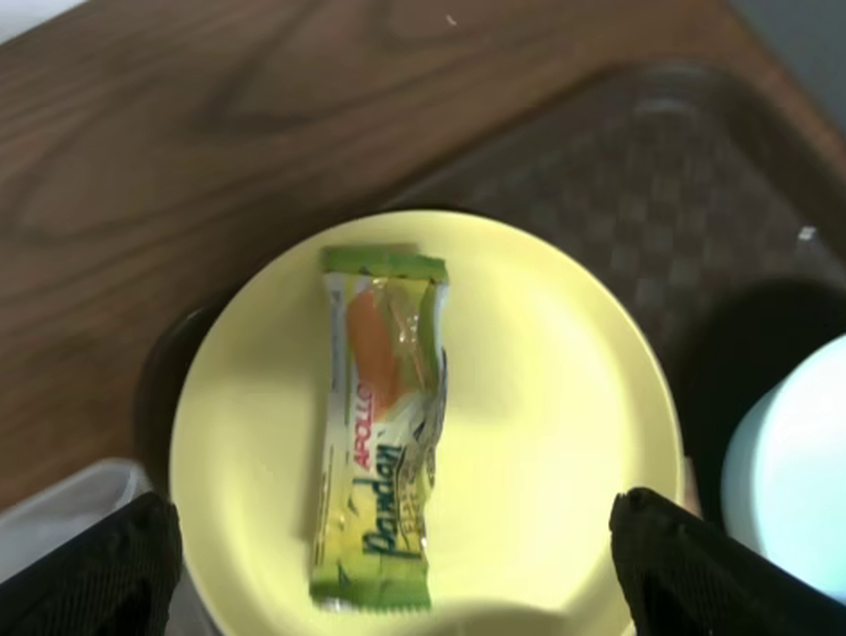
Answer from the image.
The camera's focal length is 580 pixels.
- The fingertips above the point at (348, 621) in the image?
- Yes.
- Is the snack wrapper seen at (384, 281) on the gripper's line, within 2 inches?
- yes
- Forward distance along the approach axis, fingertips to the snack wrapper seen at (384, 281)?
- Roughly 14.6 centimeters.
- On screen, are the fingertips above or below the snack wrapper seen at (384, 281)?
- Below.
